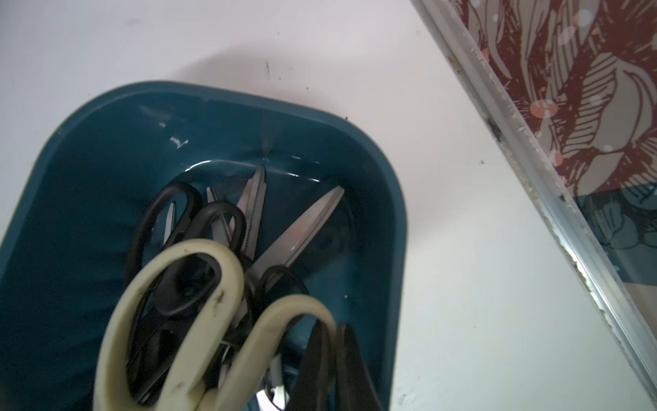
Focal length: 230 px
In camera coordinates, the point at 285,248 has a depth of 0.14 metres.
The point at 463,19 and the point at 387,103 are 0.15 metres apart.
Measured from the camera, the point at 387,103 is 0.18 metres away.
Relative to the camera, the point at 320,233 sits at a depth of 0.16 metres.
